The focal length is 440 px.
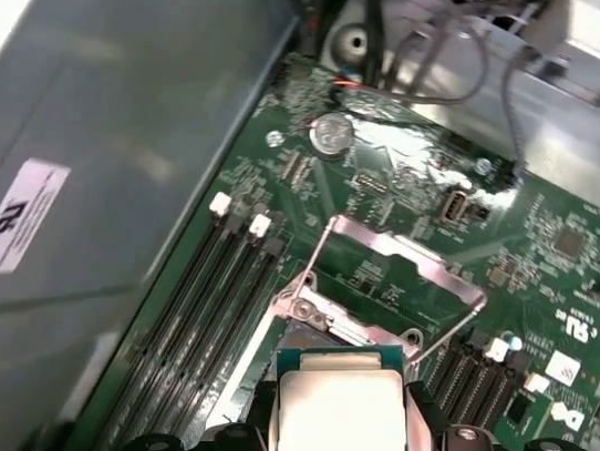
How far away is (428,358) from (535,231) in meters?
0.08

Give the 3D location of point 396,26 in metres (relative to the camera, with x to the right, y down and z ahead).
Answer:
(0.052, -0.107, 0.231)

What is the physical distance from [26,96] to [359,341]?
0.515ft

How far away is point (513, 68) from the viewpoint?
22.2 centimetres

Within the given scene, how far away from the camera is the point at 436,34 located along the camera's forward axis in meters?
0.23

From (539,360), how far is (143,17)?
8.20 inches

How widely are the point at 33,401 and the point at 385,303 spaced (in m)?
0.15

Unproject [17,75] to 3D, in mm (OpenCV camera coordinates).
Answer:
(-53, -28, 83)

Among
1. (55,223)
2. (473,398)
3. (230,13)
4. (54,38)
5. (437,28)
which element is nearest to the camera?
(54,38)

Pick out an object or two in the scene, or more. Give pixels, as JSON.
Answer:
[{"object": "cpu cover", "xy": [406, 257]}]

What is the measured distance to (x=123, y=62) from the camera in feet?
0.36

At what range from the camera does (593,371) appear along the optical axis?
0.20 meters

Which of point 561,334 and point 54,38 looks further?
point 561,334

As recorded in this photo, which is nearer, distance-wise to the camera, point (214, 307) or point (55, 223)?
point (55, 223)

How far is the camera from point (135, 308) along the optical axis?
0.21 metres

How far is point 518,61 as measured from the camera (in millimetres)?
222

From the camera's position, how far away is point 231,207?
0.21 metres

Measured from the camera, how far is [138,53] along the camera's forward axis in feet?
0.38
